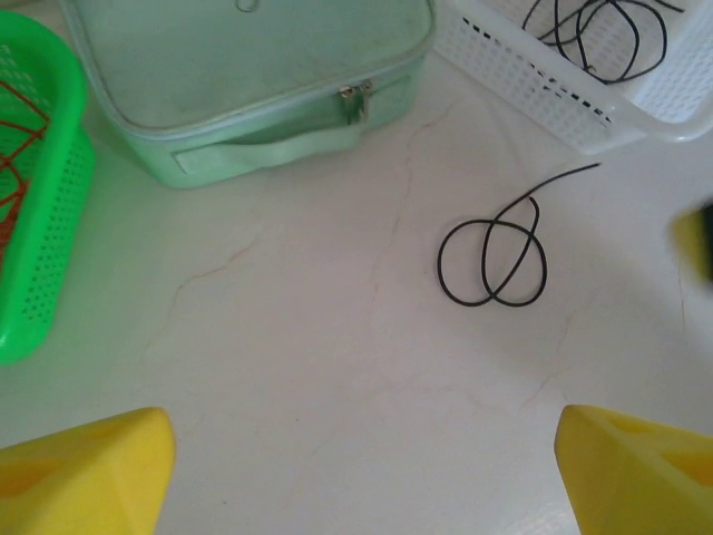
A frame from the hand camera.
The distance between the camera and the green basket at x=42, y=91 comes out to 33.7 cm.
The gap between the jaw tips and the mint-green case at x=218, y=89 is about 27.7 cm.
To line the gripper up with the green basket at x=42, y=91 in its own frame, it must move 4.9 cm up.
With respect to the fingers, the green basket at x=42, y=91 is located on the left.
